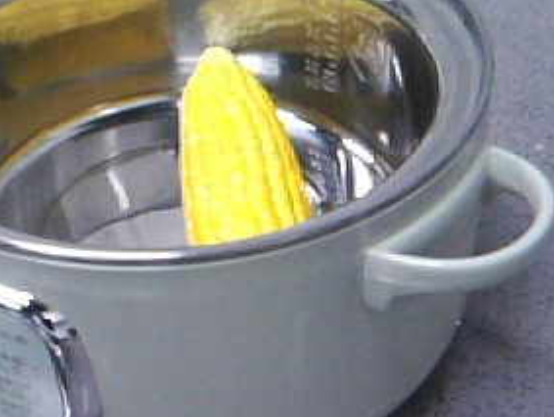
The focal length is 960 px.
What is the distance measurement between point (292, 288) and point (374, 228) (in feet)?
0.10

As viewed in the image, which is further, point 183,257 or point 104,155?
point 104,155

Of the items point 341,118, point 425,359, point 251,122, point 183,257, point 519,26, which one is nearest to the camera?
point 183,257

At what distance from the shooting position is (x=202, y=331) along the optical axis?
0.961 feet

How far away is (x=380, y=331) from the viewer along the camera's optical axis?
327mm

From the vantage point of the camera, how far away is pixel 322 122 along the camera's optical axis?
1.520 ft

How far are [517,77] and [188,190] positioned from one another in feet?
0.95

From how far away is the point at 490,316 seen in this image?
447 millimetres

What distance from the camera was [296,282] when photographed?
0.29 metres

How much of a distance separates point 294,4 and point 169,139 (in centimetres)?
8.9

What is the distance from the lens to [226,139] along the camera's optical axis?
39.2cm

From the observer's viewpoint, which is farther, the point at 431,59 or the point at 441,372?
the point at 441,372

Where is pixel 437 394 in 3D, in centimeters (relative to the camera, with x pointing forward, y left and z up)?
(41.1, -6.8, -7.9)

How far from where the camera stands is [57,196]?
45.2cm

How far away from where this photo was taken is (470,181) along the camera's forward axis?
32.6 cm

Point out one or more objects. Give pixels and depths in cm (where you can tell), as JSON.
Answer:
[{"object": "pot", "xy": [179, 198]}, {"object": "yellow corn", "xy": [230, 155], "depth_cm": 38.4}]

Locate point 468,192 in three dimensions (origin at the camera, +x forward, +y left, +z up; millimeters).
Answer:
(326, -63, 5)

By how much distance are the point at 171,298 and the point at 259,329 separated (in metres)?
0.03
